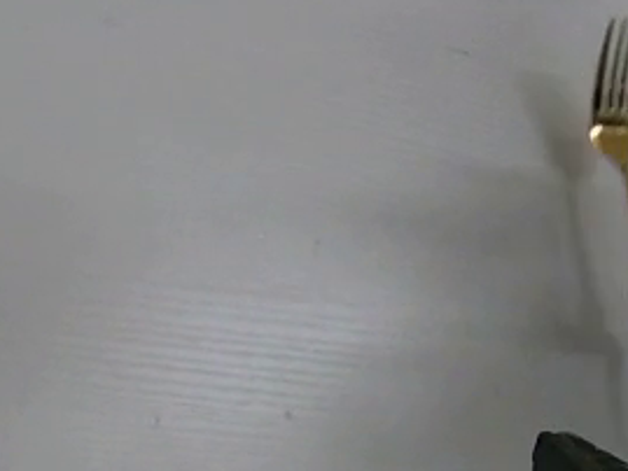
Tell me the distance from the camera to the point at (561, 68). Tell me briefly. Answer: I'd say 42.6 centimetres.
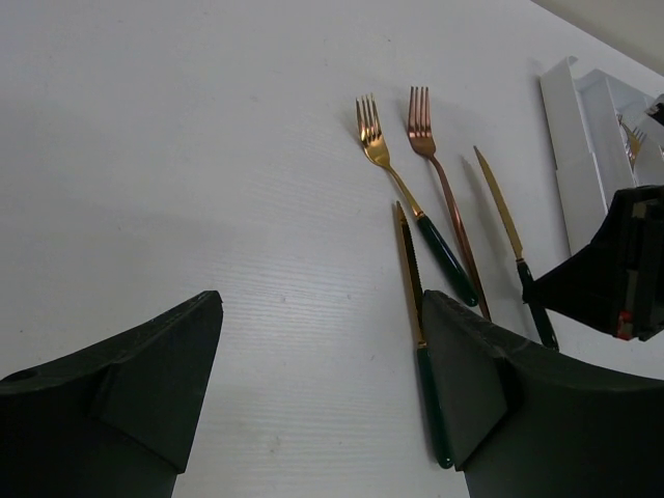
Tell me the distance from the camera to the point at (466, 258). Tell me briefly. Answer: I'd say 34.4 centimetres.
